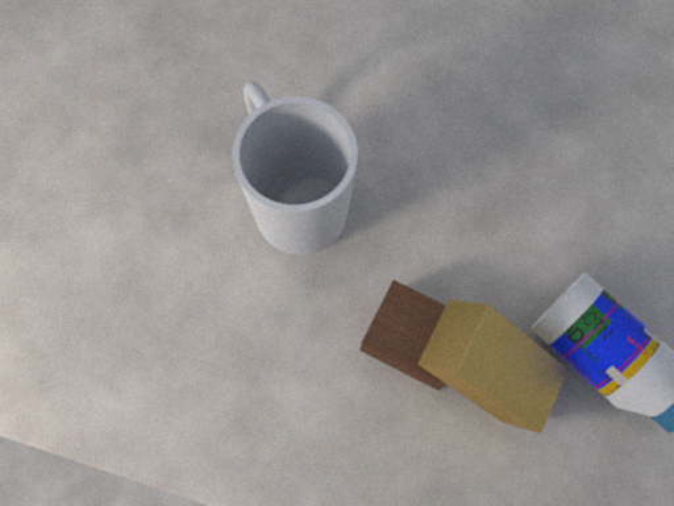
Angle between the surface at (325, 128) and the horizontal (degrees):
88
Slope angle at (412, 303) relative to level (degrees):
0
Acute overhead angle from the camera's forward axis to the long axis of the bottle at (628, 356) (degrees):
46
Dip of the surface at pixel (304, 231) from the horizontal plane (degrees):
87
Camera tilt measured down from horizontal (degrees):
73
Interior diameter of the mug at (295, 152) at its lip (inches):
2.6
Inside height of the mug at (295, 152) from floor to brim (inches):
3.8
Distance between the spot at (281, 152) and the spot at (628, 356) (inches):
10.1
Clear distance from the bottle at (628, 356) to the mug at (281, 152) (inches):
5.6
